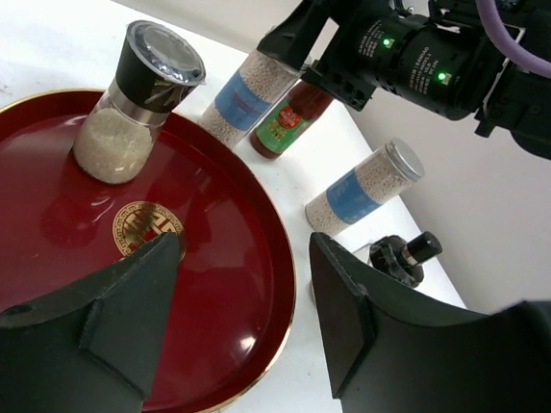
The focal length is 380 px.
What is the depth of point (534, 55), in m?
0.230
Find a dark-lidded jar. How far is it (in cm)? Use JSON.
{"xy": [160, 68], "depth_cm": 25.2}
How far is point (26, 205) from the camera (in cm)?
28.1
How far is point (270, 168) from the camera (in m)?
0.521
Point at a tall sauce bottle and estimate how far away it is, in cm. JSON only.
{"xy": [305, 102], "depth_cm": 46.6}
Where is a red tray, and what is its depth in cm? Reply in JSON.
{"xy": [37, 224], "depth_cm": 27.8}
